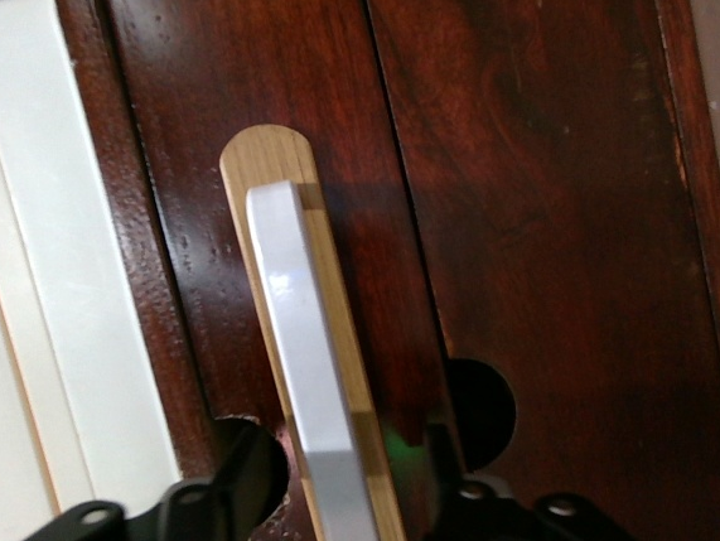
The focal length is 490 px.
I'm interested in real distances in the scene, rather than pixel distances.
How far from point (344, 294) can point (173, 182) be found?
0.066 meters

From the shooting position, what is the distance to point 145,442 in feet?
0.539

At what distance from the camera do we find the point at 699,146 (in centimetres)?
16.4

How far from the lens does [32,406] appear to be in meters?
0.162

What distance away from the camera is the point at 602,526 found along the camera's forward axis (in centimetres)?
9.7

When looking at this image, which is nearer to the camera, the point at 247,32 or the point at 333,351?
the point at 333,351

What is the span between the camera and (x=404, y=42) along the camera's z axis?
6.23 inches

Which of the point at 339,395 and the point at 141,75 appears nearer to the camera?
the point at 339,395

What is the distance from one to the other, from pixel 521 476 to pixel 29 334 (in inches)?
6.78

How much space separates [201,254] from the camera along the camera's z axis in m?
0.161

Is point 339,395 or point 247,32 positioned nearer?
point 339,395

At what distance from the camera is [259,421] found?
167mm

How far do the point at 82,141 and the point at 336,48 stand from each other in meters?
0.086

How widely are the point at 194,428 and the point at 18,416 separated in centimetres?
5.6

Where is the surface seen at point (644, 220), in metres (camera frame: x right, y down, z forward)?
(0.099, -0.018, 0.166)

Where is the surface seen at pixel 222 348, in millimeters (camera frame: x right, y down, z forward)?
(-45, 26, 163)

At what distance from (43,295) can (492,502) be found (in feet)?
0.483

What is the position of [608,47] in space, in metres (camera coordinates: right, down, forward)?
(0.084, -0.075, 0.161)

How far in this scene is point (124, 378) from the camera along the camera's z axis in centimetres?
16.2

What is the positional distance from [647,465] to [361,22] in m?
0.184

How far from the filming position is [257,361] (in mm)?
164
